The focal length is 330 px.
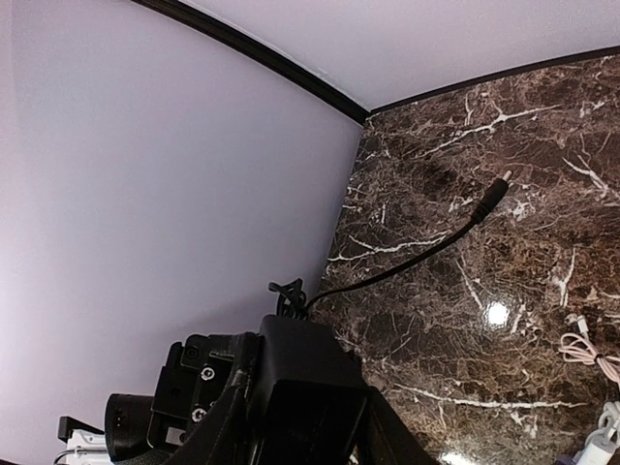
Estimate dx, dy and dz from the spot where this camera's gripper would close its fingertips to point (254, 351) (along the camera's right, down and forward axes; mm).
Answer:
(-15, -14, 7)

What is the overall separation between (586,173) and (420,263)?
0.283 m

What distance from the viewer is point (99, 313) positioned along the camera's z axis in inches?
20.19

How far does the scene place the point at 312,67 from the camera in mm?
675

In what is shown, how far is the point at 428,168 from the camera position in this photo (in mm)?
540

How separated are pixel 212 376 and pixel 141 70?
23.86 inches

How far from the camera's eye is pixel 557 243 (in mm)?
320

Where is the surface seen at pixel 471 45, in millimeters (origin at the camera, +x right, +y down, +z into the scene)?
(286, -316, 446)

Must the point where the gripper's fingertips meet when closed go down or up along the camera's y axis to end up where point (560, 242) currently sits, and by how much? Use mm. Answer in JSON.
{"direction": "up", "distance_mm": 41}

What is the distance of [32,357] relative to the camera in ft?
1.445

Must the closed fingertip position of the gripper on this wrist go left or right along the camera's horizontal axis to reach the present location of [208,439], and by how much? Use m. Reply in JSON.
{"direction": "left", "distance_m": 0.021}

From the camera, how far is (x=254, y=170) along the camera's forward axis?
2.202ft

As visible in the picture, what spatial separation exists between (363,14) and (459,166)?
304 millimetres

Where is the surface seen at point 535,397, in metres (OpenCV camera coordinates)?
(0.267, 0.187, 0.281)

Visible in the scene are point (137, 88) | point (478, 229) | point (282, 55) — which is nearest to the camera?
point (478, 229)

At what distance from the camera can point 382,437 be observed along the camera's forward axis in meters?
0.065

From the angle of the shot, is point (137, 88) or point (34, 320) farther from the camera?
point (137, 88)

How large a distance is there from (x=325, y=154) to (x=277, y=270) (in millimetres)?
291

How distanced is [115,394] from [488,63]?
68.5 centimetres

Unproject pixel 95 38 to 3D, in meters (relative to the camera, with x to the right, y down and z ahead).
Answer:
(-0.397, -0.376, 0.479)

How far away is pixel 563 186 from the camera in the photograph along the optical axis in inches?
12.95

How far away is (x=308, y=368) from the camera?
0.080 metres

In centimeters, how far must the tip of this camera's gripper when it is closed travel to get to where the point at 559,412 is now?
35.4

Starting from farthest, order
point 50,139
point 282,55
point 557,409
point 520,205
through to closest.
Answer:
point 282,55
point 50,139
point 520,205
point 557,409

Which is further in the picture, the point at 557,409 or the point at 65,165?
the point at 65,165

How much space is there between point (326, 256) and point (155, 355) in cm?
43.3
